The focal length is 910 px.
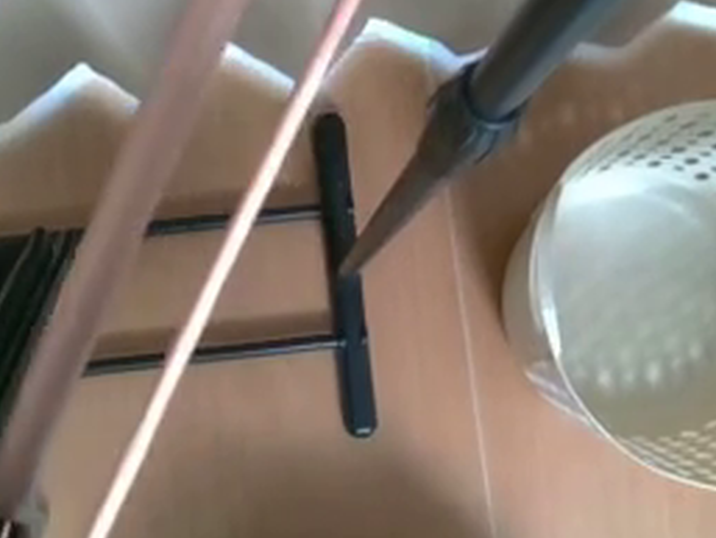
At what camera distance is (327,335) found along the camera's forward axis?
114.5cm

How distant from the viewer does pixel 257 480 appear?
1.125 meters

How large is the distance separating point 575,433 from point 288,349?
0.383m

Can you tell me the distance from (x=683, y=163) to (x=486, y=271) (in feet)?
0.894

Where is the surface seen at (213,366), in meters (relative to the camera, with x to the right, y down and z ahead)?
(-0.182, 0.120, 1.133)

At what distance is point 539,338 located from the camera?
0.917m

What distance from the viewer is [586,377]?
1.168 metres

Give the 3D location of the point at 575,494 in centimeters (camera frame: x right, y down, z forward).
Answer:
(27.5, 28.8, 116.9)

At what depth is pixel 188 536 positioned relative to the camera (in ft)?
3.638

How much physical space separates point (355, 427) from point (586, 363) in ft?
1.007

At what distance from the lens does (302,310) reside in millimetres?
1153

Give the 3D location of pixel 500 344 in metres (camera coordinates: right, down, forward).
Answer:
(0.179, 0.096, 1.178)

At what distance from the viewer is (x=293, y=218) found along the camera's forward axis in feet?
3.813

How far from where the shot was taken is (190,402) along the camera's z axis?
1124 mm

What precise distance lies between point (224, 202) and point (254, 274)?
9.9 centimetres

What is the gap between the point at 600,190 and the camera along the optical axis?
118.0 centimetres

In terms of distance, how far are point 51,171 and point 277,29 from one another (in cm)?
35.5

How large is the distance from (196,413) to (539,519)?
1.485 feet
